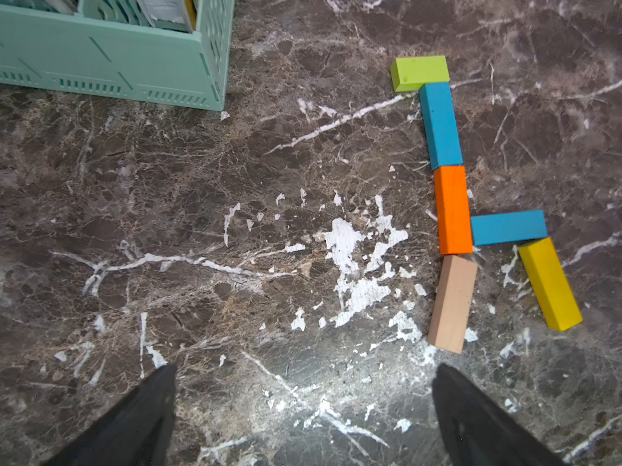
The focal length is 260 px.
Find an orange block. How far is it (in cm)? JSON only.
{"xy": [453, 211], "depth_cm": 28.0}
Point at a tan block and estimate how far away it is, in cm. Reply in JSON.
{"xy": [456, 285], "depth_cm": 27.1}
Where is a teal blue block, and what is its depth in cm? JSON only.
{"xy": [510, 227], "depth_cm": 28.7}
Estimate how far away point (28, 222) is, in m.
0.247
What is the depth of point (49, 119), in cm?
26.0
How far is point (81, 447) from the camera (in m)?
0.061
